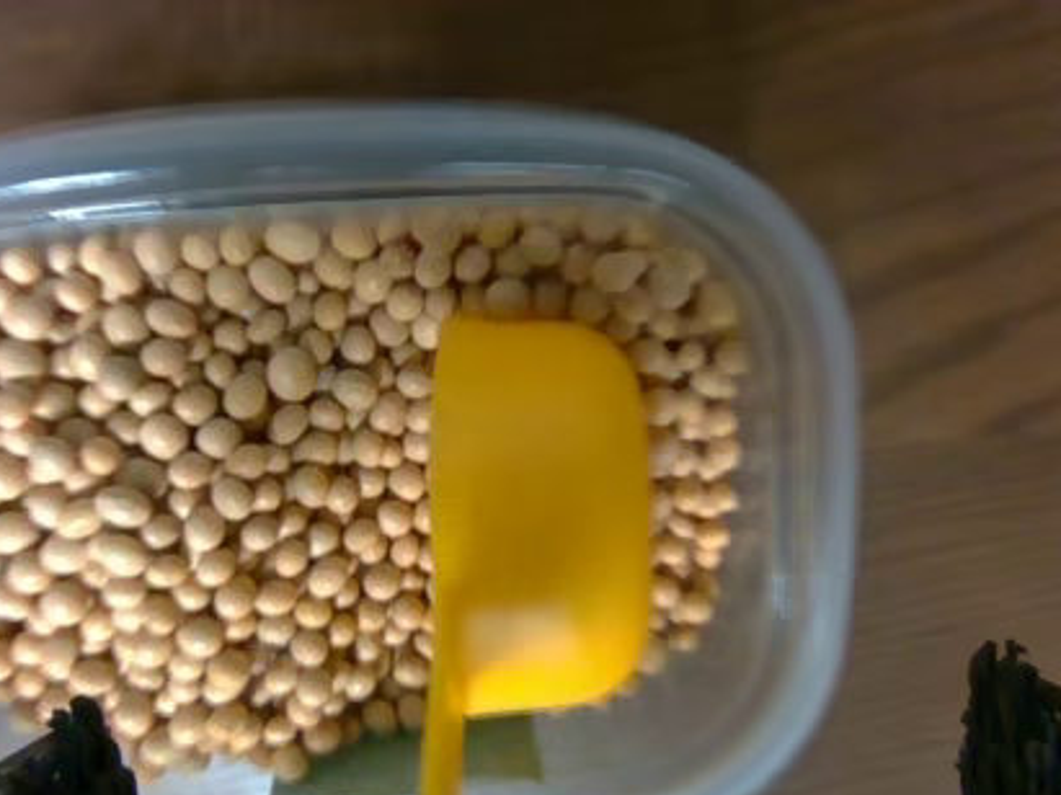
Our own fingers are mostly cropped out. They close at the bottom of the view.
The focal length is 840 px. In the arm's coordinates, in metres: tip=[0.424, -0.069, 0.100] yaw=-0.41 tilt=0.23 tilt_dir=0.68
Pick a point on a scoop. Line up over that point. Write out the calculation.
Scoop: at (538, 465)
Spot straight below the gripper: (494, 651)
Offset right in the image ≈ 0.007 m
Offset up in the image ≈ 0.027 m
Image right, in the arm's axes = (cos(yaw), sin(yaw)) = (cos(-0.41), sin(-0.41)) = (0.917, -0.399)
Image up, in the arm's axes = (-sin(yaw), cos(yaw)) = (0.399, 0.917)
Move = offset right · image right + offset up · image up = 0.007 · (0.917, -0.399) + 0.027 · (0.399, 0.917) = (0.017, 0.022) m
Target = tip + move = (0.424, -0.069) + (0.017, 0.022) = (0.441, -0.047) m
Distance to move = √(0.017² + 0.022²) = 0.028 m
Already lined up (within 0.02 m)? 0.028 ≥ 0.02, so no
